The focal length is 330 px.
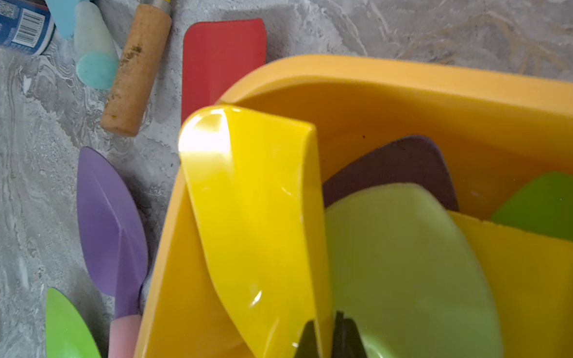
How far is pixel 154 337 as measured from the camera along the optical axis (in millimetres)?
120

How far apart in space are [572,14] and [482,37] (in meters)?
0.029

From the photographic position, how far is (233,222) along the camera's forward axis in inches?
3.78

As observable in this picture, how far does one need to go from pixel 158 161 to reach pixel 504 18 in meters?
0.218

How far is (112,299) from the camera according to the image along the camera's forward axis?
266 mm

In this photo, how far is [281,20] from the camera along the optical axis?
177mm

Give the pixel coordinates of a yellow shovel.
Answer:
[248,206]

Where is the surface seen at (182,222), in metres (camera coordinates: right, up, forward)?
(-0.034, -0.013, 0.118)

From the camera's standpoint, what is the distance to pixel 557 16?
0.100 metres

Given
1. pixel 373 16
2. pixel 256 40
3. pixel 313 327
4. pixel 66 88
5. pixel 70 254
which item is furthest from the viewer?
pixel 66 88

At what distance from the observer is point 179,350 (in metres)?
0.123

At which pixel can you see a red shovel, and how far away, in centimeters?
(223, 60), 17.8 centimeters

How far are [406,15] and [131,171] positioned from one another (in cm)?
21.4

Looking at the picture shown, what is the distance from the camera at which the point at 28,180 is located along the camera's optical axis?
358mm

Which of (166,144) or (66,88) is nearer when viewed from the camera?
(166,144)

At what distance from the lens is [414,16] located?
0.433 feet

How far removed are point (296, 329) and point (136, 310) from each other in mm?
193

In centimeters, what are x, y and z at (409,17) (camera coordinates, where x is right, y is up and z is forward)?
(5.5, 6.7, 13.3)

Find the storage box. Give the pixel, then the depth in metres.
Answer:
[490, 95], 0.058 metres

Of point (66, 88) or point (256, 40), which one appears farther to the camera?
point (66, 88)
